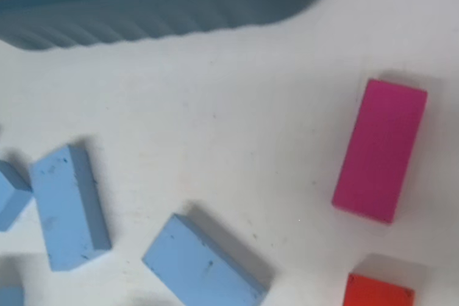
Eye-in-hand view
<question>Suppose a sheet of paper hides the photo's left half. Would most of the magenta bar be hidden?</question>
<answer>no</answer>
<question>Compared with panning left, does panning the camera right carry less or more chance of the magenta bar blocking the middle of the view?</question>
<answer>more</answer>
